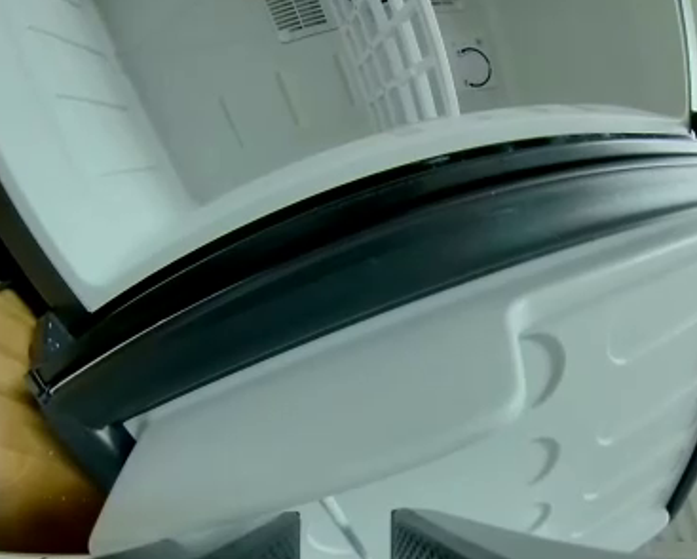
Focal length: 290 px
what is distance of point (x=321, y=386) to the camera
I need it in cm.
7.5

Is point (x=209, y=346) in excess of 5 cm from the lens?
Yes

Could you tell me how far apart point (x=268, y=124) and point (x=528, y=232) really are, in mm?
286

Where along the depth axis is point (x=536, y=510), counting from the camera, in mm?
124

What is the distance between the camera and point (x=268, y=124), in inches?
11.6

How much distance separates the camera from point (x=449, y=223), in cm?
9.1

